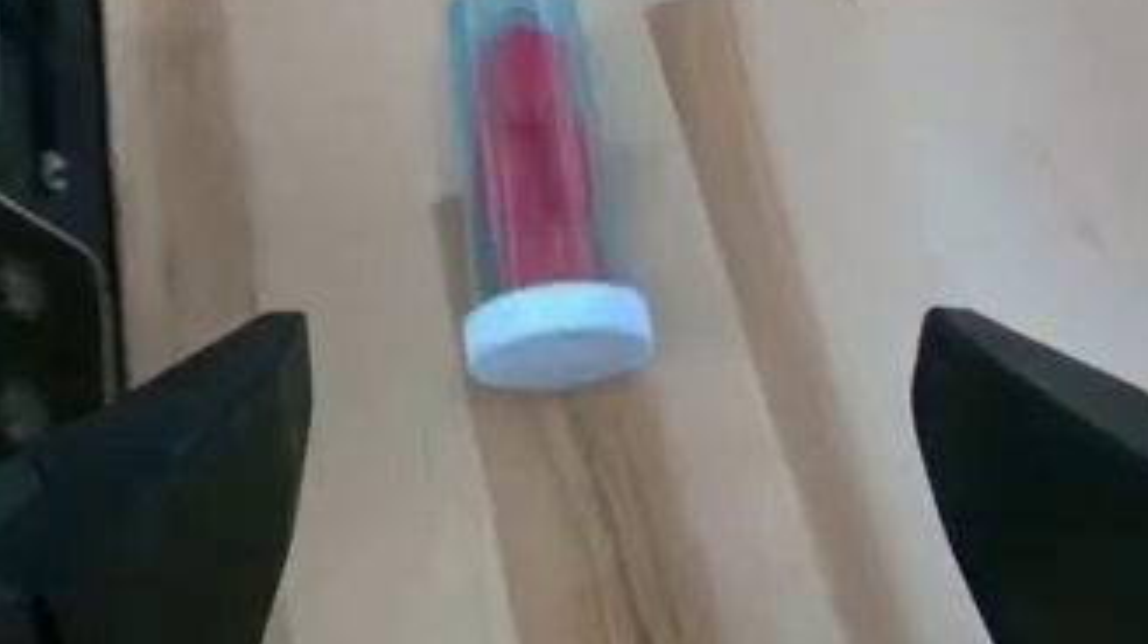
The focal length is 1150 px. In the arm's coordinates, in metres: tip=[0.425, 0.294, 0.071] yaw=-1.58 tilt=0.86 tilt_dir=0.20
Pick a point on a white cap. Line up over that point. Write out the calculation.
White cap: pixel (554, 334)
Going straight down, the gripper lands at: (689, 497)
Gap right in the image ≈ -0.014 m
Gap up in the image ≈ 0.017 m
Image right, in the arm's axes = (cos(yaw), sin(yaw)) = (cos(-1.58), sin(-1.58)) = (-0.009, -1.000)
Image up, in the arm's axes = (-sin(yaw), cos(yaw)) = (1.000, -0.009)
Move = gap right × image right + gap up × image up = -0.014 × (-0.009, -1.000) + 0.017 × (1.000, -0.009) = (0.017, 0.014) m
Target = tip + move = (0.425, 0.294) + (0.017, 0.014) = (0.442, 0.308) m
Length of the move = √(0.017² + 0.014²) = 0.022 m
Lined up to begin with (within 0.02 m)? 0.022 ≥ 0.02, so no
